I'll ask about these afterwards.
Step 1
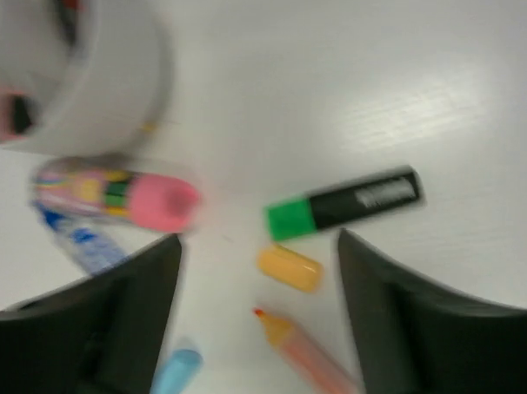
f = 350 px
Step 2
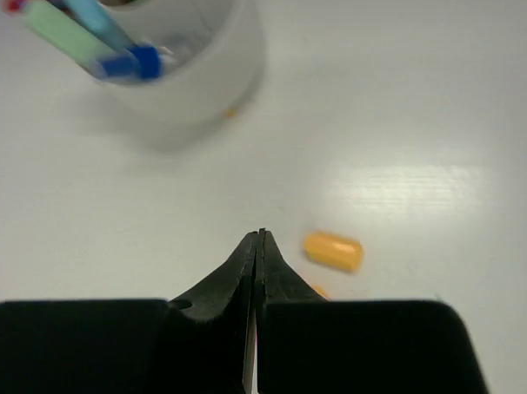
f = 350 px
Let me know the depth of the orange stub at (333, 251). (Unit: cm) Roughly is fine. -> 27 centimeters
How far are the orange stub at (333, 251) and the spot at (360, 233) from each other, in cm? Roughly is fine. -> 3 centimeters
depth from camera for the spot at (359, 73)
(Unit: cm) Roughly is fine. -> 32 centimeters
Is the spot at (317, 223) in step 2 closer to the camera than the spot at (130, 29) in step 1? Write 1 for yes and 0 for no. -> 0
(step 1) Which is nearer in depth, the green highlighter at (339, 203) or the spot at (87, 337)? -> the spot at (87, 337)
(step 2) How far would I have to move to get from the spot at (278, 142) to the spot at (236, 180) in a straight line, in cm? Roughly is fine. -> 5 centimeters
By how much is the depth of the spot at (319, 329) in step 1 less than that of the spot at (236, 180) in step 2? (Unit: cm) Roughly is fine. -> 8 centimeters
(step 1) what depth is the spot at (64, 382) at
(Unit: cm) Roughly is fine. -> 6 centimeters
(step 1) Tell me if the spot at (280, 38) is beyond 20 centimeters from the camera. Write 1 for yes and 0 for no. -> 1
